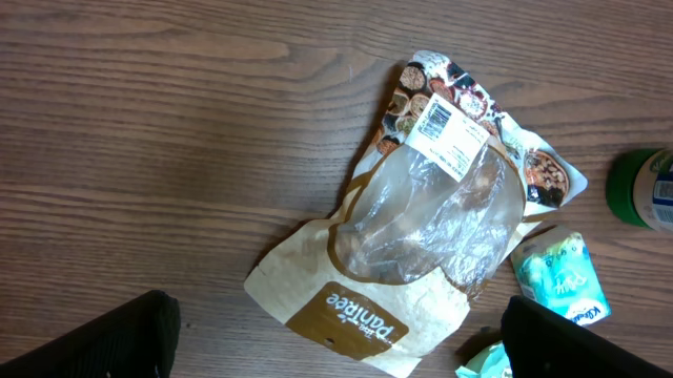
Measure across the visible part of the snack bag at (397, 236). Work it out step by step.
Actual span ≈ 21.2 cm
Opposite edges: (309, 337), (506, 113)
Span in the image = sqrt((506 - 309)^2 + (337 - 113)^2) = 298 px
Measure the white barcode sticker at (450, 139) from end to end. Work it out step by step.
Actual span ≈ 4.6 cm
Opposite edges: (419, 117), (474, 157)
Span in the image = sqrt((474 - 419)^2 + (157 - 117)^2) = 68 px
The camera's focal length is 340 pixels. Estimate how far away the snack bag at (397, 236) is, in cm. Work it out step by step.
Depth = focal length * actual span / span in the image = 340 * 21.2 / 298 = 24.2 cm
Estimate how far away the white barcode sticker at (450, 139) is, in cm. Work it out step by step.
Depth = focal length * actual span / span in the image = 340 * 4.6 / 68 = 23.0 cm
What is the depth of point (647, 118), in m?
0.285
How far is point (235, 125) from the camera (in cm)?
25.2
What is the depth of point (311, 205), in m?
0.263
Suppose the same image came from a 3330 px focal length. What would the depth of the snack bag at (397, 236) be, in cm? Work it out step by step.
Depth = focal length * actual span / span in the image = 3330 * 21.2 / 298 = 236.9 cm
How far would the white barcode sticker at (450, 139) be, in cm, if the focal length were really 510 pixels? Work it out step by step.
Depth = focal length * actual span / span in the image = 510 * 4.6 / 68 = 34.5 cm
